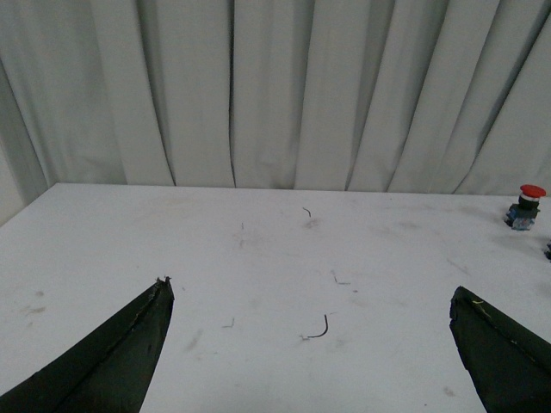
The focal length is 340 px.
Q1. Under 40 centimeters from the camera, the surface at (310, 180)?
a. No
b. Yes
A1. a.

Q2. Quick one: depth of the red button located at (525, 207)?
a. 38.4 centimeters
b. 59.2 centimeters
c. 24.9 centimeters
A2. b.

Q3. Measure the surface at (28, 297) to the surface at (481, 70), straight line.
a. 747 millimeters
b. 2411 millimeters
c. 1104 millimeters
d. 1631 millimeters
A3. a.

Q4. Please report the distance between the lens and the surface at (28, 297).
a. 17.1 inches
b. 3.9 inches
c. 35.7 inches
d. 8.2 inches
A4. a.

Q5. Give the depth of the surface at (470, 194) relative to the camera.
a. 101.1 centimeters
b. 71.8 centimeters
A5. b.

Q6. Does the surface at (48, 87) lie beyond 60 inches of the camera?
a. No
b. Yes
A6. a.

